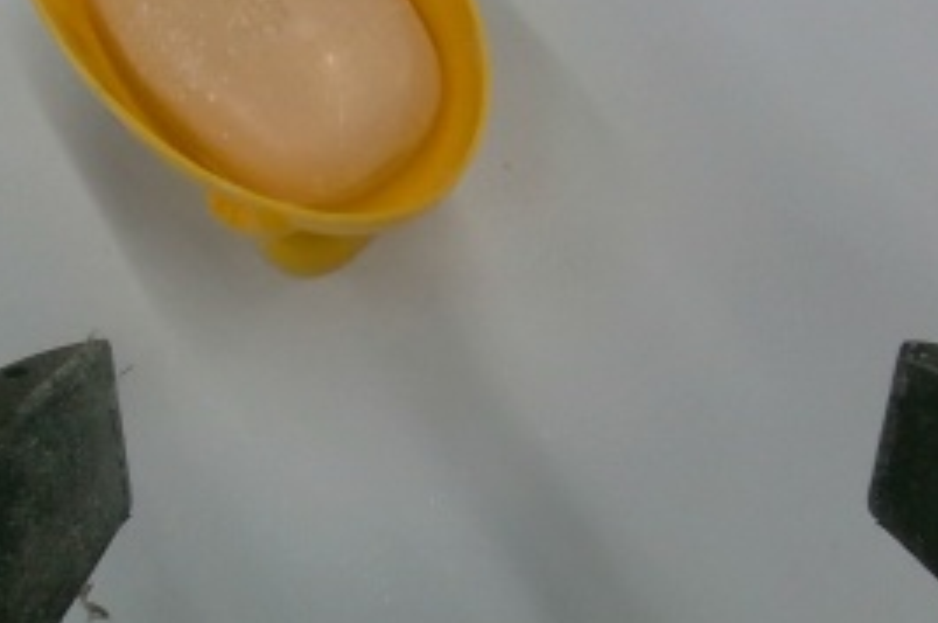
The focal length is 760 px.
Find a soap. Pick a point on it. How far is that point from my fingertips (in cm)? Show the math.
Where the fingertips would meet: at (495, 383), depth ≈ 11.2 cm
Soap: at (260, 22), depth ≈ 15.2 cm
Forward = object depth − fingertip depth = 15.2 − 11.2 = 4.0 cm
Right of the fingertips ≈ -4.4 cm
Down from the fingertips ≈ -7.0 cm
Total distance = √(forward² + right² + down²) = √(4.0² + (-4.4)² + (-7.0)²) = 9.2 cm
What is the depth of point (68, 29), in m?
0.156
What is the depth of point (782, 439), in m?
0.177
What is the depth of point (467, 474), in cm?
17.3
